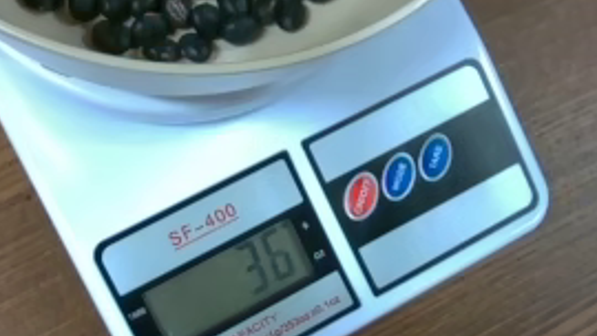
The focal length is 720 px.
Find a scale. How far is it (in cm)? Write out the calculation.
Location: (259, 226)
Edge pixels: (54, 221), (460, 9)
Apparent size = √((460 − 54)² + (221 − 9)²) = 458 px
Actual size ≈ 14.9 cm
Depth = focal length × actual size / apparent size = 720 × 14.9 / 458 = 23.4 cm
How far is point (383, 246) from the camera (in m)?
0.234
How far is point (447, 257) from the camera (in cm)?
23.8
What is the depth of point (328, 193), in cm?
22.9
